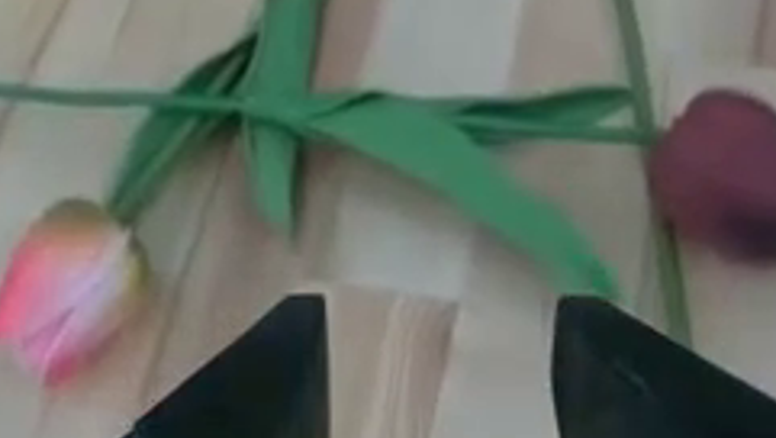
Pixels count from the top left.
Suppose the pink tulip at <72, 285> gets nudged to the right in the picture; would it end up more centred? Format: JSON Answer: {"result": "yes"}
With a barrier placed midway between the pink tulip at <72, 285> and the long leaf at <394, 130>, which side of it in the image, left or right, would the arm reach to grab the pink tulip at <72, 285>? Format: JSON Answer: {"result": "left"}
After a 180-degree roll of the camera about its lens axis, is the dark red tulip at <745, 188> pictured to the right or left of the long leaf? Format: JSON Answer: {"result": "left"}
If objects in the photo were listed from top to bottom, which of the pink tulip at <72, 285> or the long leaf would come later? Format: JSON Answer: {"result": "the pink tulip"}
